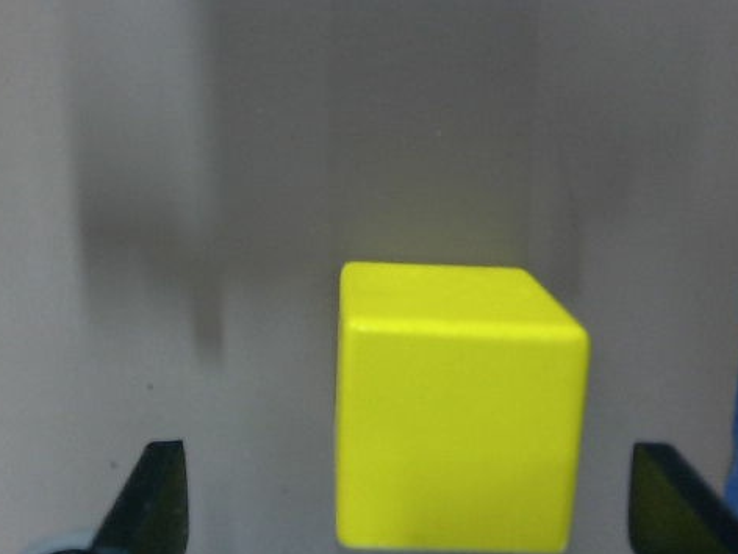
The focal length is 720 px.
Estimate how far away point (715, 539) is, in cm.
11.1
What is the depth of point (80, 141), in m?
0.184
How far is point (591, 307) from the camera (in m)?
0.190
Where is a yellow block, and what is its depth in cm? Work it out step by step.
Pixel: (460, 412)
Opposite edges: (336, 404), (582, 414)
Apparent size = √((582 − 336)² + (414 − 404)²) = 246 px
Physical size ≈ 4.8 cm
Depth = focal length × physical size ÷ apparent size = 720 × 4.8 ÷ 246 = 14.0 cm
